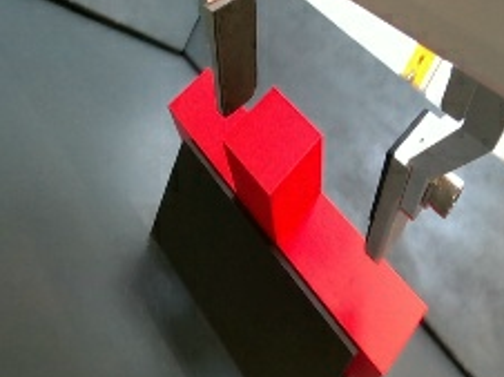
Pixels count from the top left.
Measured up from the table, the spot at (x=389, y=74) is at 5.3 inches.
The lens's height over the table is 4.5 inches.
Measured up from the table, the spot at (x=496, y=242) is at 3.4 inches.
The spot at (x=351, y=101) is 3.5 inches above the table.
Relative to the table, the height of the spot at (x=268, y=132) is 3.2 inches.
